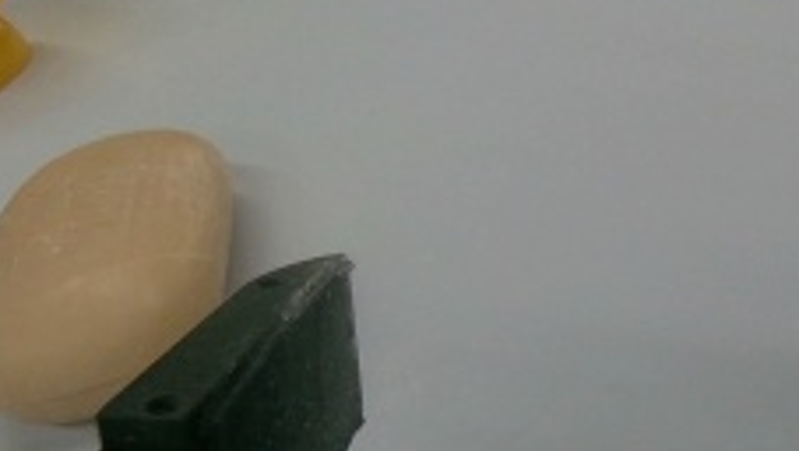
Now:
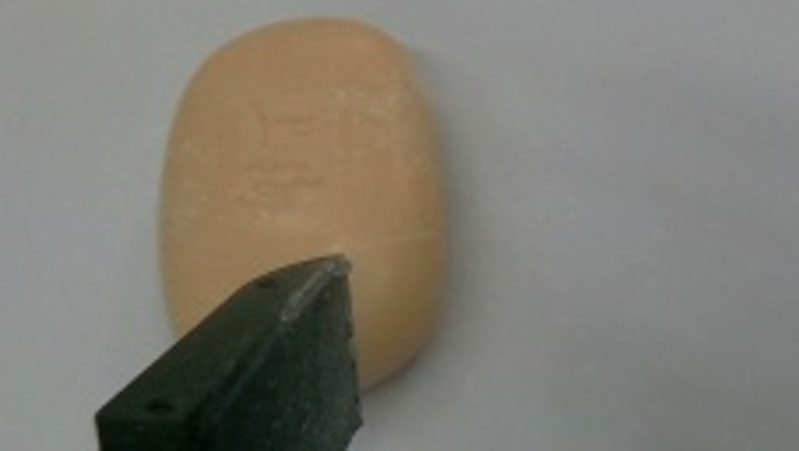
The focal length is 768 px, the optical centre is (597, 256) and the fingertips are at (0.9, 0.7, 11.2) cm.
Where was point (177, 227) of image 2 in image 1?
out of view
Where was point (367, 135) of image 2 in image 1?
[160, 190]
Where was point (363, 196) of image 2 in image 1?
[146, 228]
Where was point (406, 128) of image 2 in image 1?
[198, 185]
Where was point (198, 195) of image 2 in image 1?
[5, 249]
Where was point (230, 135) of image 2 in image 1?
[42, 205]
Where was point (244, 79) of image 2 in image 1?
[66, 170]
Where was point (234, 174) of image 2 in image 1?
[38, 229]
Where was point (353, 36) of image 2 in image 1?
[168, 135]
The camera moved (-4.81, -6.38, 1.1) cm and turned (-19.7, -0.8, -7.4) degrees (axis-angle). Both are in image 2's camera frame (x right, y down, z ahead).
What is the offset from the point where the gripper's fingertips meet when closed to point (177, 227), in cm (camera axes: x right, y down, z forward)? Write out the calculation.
Same point in image 1: out of view, so can't triangulate
Estimated depth ≈ 14.6 cm
Right of the camera = (x − centre x) × depth / focal length = (177 − 597) × 14.6 / 768 = -8.0 cm
Down from the camera = (y − centre y) × depth / focal length = (227 − 256) × 14.6 / 768 = -0.6 cm
From the fingertips = (right, down, depth) − fingertips = (-8.0, -0.6, 14.6) − (0.9, 0.7, 11.2) = (-8.9, -1.3, 3.4) cm
Is that point where the fingertips would close? no
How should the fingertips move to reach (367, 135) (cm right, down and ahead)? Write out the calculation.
Same point in image 1: (160, 190)
Lens distortion: small
Corrected for the turn = (160, 190) rotated by (19.7, 0.8, 7.4) degrees = (159, -157)
Disparity in y = -157 − 135 = -292 px
Pixels from centre = -157 − 256 = -413 px
Depth = (focal length × move down − pixels from centre × move ahead) / disparity = (768 × (-6.38) − (-413) × 1.1) / (-292) = (-4899.84 − (-454.3)) / (-292) = -4445.54 / (-292) = 15.2 cm
Right of the camera = (x − centre x) × depth / focal length = (367 − 597) × 15.2 / 768 = -4.6 cm
Down from the camera = (y − centre y) × depth / focal length = (135 − 256) × 15.2 / 768 = -2.4 cm
From the fingertips = (right, down, depth) − fingertips = (-4.6, -2.4, 15.2) − (0.9, 0.7, 11.2) = (-5.5, -3.1, 4.0) cm
Is that point where the fingertips would close? no
